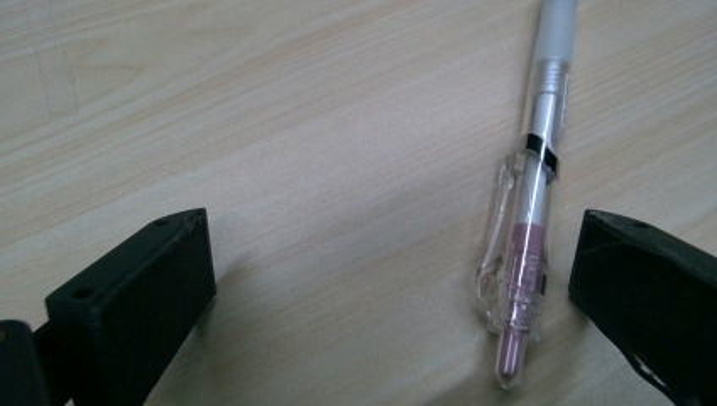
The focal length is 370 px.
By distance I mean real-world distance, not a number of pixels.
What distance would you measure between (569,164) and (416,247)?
0.056 meters

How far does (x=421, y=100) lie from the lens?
12.4cm

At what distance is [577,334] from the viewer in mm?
97

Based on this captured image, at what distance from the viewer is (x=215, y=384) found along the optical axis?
0.305 feet

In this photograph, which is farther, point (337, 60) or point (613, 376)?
point (337, 60)

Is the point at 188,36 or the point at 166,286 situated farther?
the point at 188,36

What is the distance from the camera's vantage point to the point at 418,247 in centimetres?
10.6

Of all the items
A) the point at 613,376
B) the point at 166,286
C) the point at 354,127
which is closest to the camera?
the point at 166,286

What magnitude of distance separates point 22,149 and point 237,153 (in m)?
0.071

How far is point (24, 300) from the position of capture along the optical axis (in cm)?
10.1

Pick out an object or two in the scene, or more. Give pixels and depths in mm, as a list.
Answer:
- pen (526, 246): 100 mm

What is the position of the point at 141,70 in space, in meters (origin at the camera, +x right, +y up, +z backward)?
(-0.078, 0.048, -0.131)

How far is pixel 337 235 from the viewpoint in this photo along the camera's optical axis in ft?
0.352

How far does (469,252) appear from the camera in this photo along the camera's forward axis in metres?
0.105

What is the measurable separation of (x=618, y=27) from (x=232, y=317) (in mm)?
167

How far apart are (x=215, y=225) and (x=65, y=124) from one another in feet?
0.219

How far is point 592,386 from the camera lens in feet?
0.303

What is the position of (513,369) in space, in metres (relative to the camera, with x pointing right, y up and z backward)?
(0.038, -0.041, -0.089)
